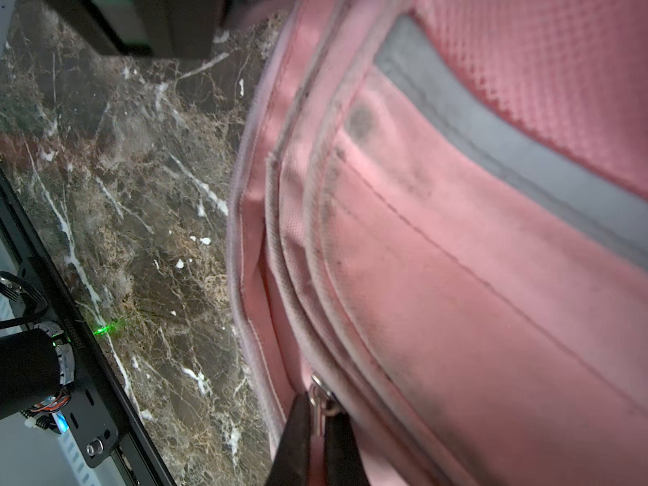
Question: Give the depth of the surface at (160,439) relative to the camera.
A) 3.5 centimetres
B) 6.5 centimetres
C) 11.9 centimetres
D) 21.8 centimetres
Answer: D) 21.8 centimetres

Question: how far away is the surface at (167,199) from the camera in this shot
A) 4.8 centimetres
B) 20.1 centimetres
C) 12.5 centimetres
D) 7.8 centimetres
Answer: B) 20.1 centimetres

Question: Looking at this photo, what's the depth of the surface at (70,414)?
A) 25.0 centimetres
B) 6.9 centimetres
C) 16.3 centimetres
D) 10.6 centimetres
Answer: A) 25.0 centimetres

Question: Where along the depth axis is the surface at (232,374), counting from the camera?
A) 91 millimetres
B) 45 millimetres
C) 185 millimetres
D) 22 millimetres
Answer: C) 185 millimetres

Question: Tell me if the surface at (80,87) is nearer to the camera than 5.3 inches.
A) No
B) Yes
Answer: A) No

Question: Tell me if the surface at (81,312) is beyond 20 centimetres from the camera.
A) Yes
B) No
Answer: A) Yes

